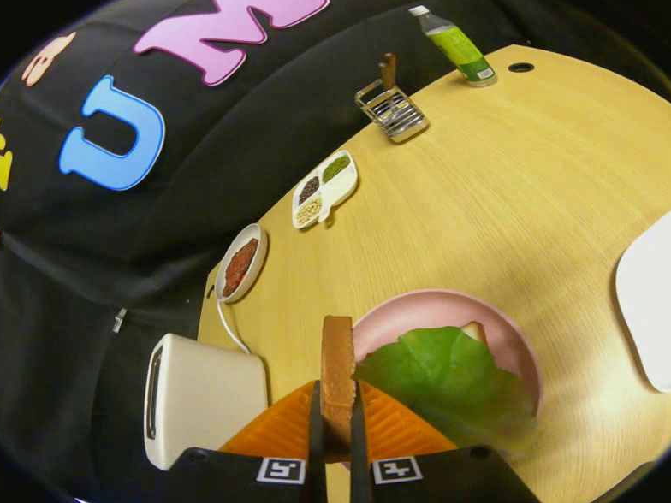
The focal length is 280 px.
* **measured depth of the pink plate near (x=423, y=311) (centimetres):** 23.5
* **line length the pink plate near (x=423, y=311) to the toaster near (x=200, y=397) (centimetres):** 26.4
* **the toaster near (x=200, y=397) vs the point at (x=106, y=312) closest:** toaster near (x=200, y=397)
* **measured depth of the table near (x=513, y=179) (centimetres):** 24.9
